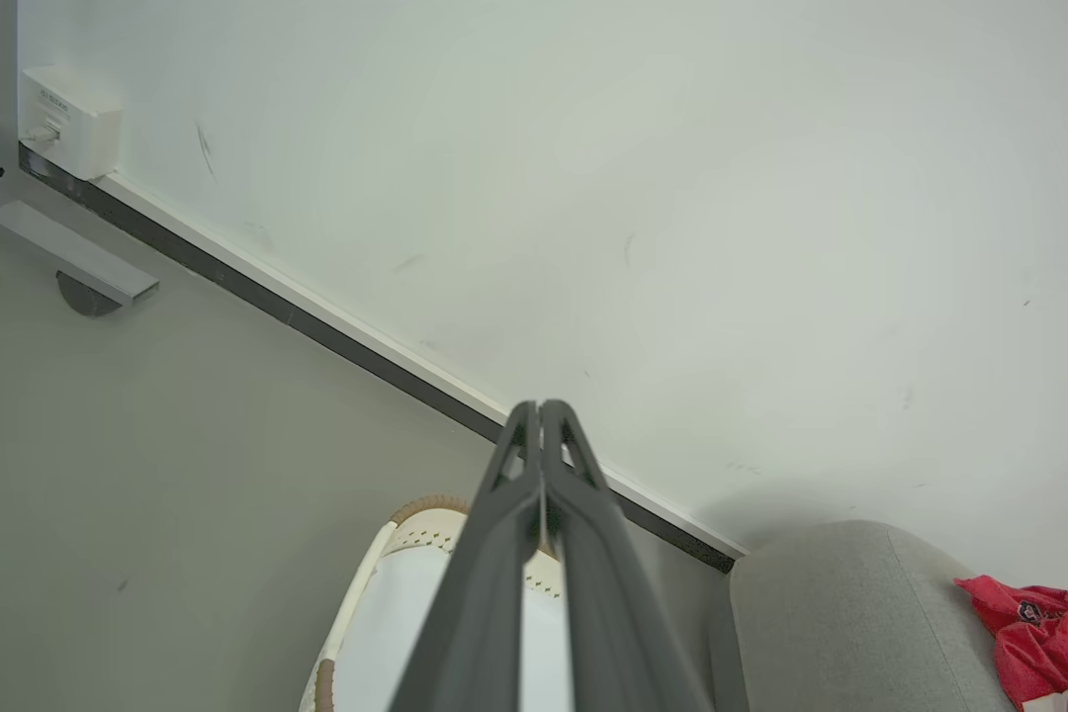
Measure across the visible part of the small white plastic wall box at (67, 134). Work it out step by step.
Real size ~ 10.9 cm
Edges: (64, 170), (73, 71)
Size in the image = sqrt((73 - 64)**2 + (170 - 71)**2) = 99 px
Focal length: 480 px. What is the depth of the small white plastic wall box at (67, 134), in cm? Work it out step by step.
Depth = focal length * real size / size in the image = 480 * 10.9 / 99 = 52.8 cm
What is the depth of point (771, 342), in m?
0.596
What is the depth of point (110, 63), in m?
0.502
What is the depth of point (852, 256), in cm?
52.2
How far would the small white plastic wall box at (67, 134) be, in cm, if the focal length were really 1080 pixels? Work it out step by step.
Depth = focal length * real size / size in the image = 1080 * 10.9 / 99 = 118.9 cm
